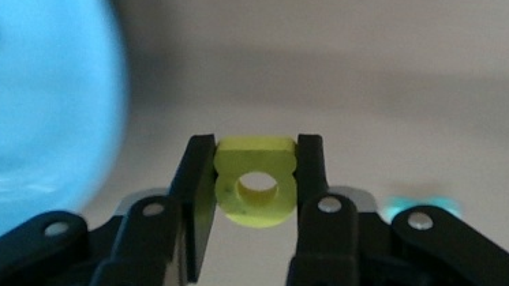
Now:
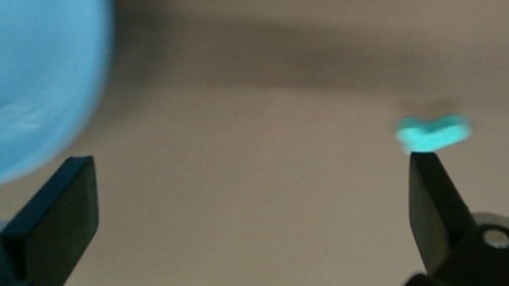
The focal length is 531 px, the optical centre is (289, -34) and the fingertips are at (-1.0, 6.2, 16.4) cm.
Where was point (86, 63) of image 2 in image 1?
[100, 129]
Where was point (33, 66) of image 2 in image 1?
[55, 132]
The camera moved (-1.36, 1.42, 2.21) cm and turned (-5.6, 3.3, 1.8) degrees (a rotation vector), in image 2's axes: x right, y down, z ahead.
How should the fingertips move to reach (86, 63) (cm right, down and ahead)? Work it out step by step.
Match in image 1: (100, 129)
Lens distortion: small, but there's too little parallax to triangulate reliably
Estimated depth: about 21.5 cm
Right of the camera = (x - centre x) * depth / focal length = (86 - 289) * 21.5 / 531 = -8.2 cm
Down from the camera = (y - centre y) * depth / focal length = (63 - (-34)) * 21.5 / 531 = 3.9 cm
Offset = (right, down, depth) - fingertips = (-8.2, 3.9, 21.5) - (-1.0, 6.2, 16.4) = (-7.2, -2.3, 5.1) cm
Is that point where the fingertips would close? no
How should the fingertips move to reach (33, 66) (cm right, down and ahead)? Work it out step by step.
Match in image 1: (55, 132)
Lens distortion: small, but there's too little parallax to triangulate reliably
Estimated depth: about 23.1 cm
Right of the camera = (x - centre x) * depth / focal length = (33 - 289) * 23.1 / 531 = -11.1 cm
Down from the camera = (y - centre y) * depth / focal length = (66 - (-34)) * 23.1 / 531 = 4.4 cm
Offset = (right, down, depth) - fingertips = (-11.1, 4.4, 23.1) - (-1.0, 6.2, 16.4) = (-10.1, -1.8, 6.7) cm
Is that point where the fingertips would close? no
